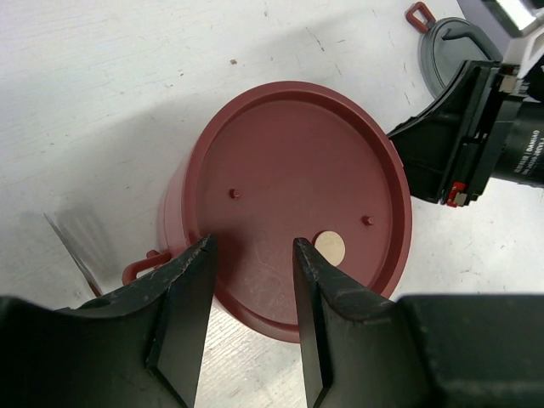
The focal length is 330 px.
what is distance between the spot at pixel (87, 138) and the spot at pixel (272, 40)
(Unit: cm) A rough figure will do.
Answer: 21 cm
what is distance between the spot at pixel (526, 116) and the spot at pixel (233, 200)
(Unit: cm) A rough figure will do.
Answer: 20 cm
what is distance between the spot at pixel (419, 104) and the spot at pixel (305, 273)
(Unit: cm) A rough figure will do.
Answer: 40 cm
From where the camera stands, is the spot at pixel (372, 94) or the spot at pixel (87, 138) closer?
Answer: the spot at pixel (87, 138)
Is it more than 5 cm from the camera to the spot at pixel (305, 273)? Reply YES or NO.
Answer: YES
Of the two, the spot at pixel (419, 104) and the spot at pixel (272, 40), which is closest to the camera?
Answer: the spot at pixel (272, 40)
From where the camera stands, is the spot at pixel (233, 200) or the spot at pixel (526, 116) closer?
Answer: the spot at pixel (233, 200)
